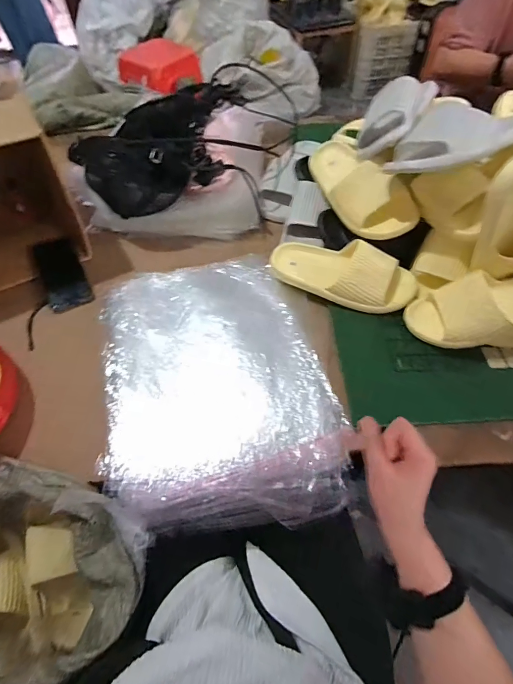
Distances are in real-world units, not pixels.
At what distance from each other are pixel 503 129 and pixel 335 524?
666 millimetres

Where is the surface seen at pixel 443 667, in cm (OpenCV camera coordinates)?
(18.6, 32.3, 36.5)

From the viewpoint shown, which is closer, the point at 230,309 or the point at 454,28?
the point at 230,309

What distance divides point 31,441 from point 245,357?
34.2cm

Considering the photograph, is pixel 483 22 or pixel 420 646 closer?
pixel 420 646

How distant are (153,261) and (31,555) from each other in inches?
21.60

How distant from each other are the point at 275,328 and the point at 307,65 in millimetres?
2446

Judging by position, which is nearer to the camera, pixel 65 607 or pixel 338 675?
pixel 338 675

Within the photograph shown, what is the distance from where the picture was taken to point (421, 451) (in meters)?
0.39

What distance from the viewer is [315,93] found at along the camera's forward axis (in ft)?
8.05

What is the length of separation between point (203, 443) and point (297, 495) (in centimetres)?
14.8

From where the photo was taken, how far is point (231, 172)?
2.658 ft

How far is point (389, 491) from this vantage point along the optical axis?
0.40 m

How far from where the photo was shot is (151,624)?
496 mm

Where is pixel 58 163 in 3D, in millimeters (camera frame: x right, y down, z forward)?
(-503, -451, 933)

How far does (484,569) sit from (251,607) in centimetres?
98.6

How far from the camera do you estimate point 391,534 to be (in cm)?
39.0

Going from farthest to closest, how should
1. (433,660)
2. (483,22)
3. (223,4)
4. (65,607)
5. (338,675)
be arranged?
(223,4), (483,22), (65,607), (338,675), (433,660)

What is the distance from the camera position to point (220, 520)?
51.4cm

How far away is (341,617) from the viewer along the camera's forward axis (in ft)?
1.63

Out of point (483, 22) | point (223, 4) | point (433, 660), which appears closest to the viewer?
point (433, 660)

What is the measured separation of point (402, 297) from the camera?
635 millimetres

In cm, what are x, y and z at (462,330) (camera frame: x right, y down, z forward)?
(31.4, -1.8, 56.0)
